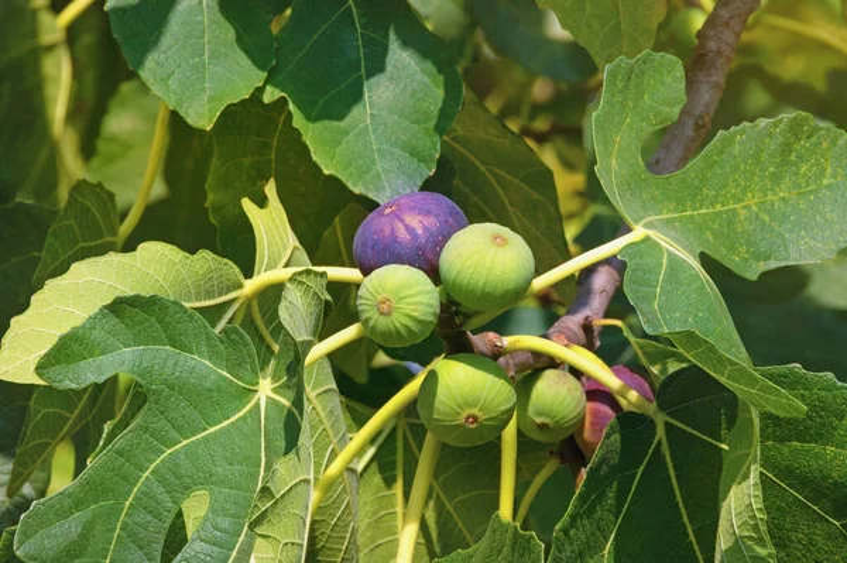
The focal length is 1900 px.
Relative to the camera, the green unripe fig @ (466, 400) sits at a depth of 0.79 metres.
Relative to the camera, the green stem @ (565, 273) sits at a depth of 0.82 metres.
Relative to the camera, the fig fruit @ (408, 233) sits at a depth of 0.81 metres.
The physical width of the green unripe fig @ (466, 400) comes out to 0.04 metres.
A ruler laid along the green stem @ (565, 273) would read about 0.09 metres.
